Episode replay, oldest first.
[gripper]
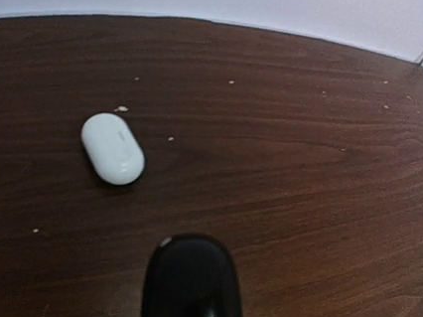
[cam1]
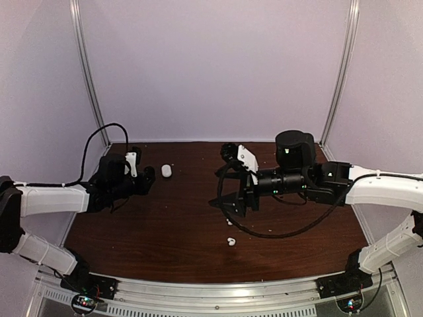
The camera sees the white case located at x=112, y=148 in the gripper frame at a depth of 10 in.
